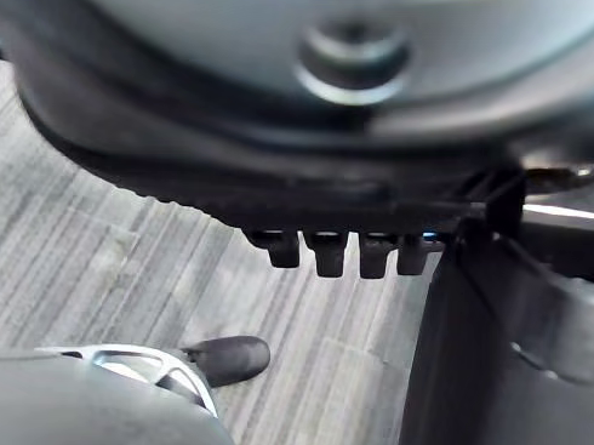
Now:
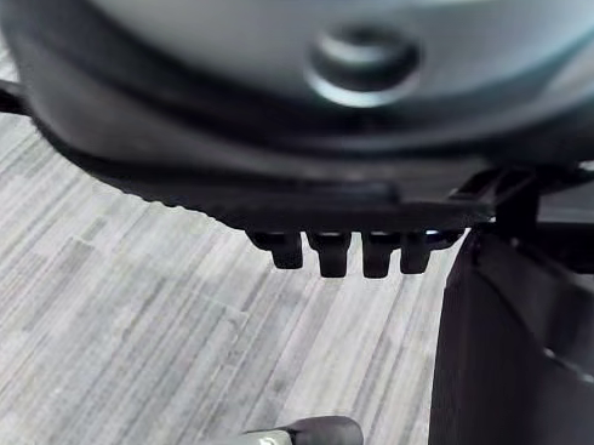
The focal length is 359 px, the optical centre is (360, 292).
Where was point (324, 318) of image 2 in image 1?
[226, 239]
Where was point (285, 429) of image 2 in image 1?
[184, 349]
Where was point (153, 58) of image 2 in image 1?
on the gripper
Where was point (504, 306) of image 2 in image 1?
on the gripper
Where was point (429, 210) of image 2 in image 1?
on the gripper
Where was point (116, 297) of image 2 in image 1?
out of view
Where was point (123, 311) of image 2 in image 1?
out of view
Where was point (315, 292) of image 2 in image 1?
hidden
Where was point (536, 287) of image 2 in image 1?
on the gripper
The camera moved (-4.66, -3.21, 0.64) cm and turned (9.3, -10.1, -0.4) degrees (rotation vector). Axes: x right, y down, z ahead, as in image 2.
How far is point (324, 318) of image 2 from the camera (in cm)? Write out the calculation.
Same point in image 1: (226, 239)
Lens distortion: small
Corrected for the turn = (226, 239) rotated by (-9.3, 10.1, 0.4) degrees = (296, 298)
Disparity in x = 296 - 324 = -28 px
Pixels from centre = 296 - 360 = -64 px
Depth = (focal length · move right - pixels from centre · move ahead) / disparity = (359 · (-4.66) - (-64) · 0.64) / (-28) = (-1672.94 - (-40.96)) / (-28) = -1631.98 / (-28) = 58.3 cm
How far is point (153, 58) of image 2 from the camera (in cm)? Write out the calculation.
Same point in image 1: it moves with the camera, so can't triangulate
Depth ≈ 4.1 cm
